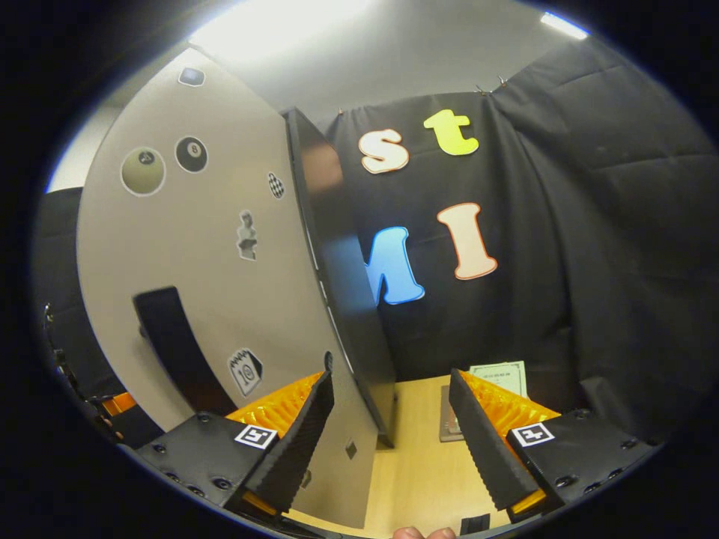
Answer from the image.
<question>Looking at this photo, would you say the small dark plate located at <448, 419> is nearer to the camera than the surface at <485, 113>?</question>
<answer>Yes.</answer>
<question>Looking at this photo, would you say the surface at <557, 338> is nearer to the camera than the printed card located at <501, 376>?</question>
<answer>No.</answer>
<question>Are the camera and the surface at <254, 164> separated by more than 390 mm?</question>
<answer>No.</answer>
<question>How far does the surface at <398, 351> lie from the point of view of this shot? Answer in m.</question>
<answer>Somewhere near 0.897 m.</answer>
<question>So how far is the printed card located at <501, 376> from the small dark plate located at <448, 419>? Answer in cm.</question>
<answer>It comes to 20.6 cm.</answer>
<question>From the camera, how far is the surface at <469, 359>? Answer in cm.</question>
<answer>84.3 cm or so.</answer>
